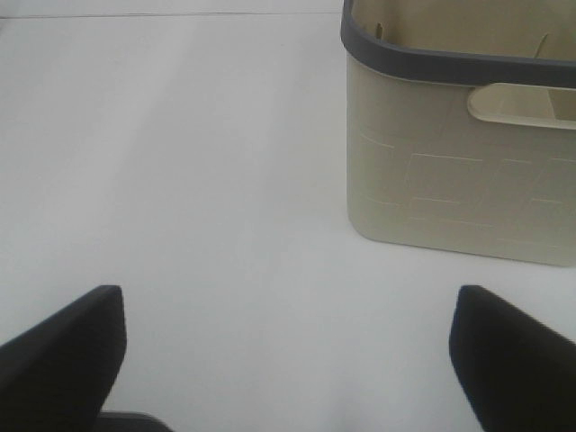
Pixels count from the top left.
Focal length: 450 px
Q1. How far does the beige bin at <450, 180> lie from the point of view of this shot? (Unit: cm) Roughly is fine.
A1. 32

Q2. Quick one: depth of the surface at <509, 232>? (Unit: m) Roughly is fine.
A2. 0.35

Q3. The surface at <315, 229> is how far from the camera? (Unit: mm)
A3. 415

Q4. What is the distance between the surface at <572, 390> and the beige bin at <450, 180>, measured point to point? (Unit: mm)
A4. 253

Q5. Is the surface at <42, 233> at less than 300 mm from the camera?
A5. no

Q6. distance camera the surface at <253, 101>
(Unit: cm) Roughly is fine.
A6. 53

